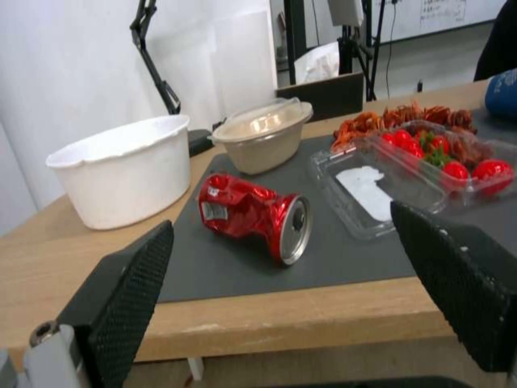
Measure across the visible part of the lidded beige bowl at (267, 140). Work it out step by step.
Actual span ~ 11.8 cm
Edges: (256, 109), (276, 166)
Span in pixels = sqrt((276 - 256)**2 + (166 - 109)**2) = 60 px
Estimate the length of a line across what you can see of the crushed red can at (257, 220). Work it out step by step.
Actual span ~ 13.2 cm
Edges: (198, 203), (309, 235)
Span in pixels = sqrt((309 - 198)**2 + (235 - 203)**2) = 116 px
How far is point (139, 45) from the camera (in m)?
0.70
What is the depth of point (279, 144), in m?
0.44
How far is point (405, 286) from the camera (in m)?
0.21
